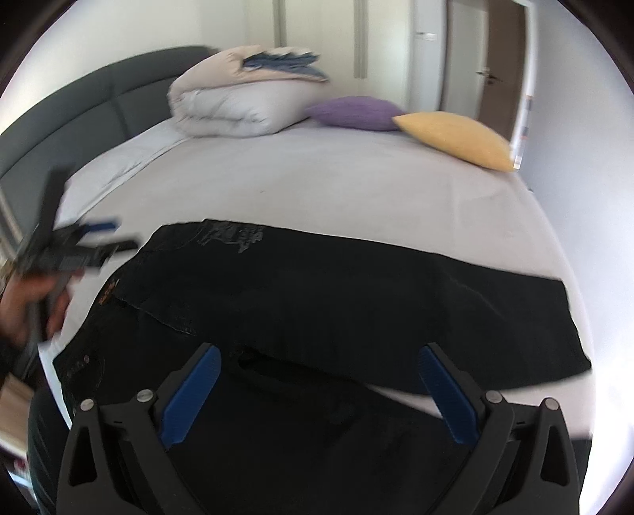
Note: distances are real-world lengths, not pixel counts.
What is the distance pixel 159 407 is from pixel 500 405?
4.47 inches

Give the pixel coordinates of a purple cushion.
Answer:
(356, 113)

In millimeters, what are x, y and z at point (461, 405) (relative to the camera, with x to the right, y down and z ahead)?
(51, 45, 66)

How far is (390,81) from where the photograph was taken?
1.879 meters

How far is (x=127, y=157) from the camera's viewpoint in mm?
746

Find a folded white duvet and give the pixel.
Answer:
[234, 103]

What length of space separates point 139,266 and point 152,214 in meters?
0.237

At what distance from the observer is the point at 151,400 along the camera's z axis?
61 mm

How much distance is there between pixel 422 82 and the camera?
6.847ft

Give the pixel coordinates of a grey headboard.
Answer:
(78,106)

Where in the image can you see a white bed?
[317,186]

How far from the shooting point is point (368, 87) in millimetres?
1985

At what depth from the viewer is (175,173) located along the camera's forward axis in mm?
559

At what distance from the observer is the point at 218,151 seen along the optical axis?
61.2 centimetres

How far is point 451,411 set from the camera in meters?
0.072

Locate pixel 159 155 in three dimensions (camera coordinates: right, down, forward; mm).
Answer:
(-658, -508, 768)

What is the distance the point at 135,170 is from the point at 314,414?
102.2cm

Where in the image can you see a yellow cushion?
(455, 138)
